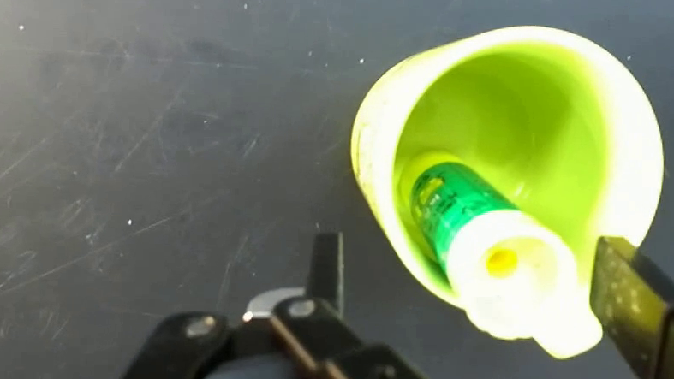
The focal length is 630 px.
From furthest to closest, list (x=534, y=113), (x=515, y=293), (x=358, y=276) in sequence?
(x=358, y=276)
(x=534, y=113)
(x=515, y=293)

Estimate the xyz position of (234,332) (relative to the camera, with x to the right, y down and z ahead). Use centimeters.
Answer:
(-2.0, 2.8, 12.1)

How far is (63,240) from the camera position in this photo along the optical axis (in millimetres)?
273

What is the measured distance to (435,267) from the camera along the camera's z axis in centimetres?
19.2

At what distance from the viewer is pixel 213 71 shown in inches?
10.44

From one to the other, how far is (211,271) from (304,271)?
4.1 cm

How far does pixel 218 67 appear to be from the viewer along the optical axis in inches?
10.44

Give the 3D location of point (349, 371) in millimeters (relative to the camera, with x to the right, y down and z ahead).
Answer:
(2, 28, 94)

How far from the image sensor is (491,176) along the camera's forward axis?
276mm

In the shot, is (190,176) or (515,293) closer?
(515,293)

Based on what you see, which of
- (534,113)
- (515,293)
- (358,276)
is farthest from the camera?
(358,276)

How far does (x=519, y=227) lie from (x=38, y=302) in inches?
8.44

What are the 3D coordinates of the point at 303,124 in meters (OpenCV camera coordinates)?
(-0.014, -0.028, 0.272)

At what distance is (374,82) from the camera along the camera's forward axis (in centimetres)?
27.1

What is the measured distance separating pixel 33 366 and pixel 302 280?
0.407 ft

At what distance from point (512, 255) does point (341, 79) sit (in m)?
0.128

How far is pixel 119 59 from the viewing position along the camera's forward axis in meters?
0.262

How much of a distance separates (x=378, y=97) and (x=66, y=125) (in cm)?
13.0

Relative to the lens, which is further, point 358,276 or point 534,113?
point 358,276

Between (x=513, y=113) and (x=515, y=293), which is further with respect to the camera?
(x=513, y=113)

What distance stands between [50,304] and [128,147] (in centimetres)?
7.8

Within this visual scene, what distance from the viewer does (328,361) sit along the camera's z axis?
99mm

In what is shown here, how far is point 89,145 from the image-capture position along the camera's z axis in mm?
267
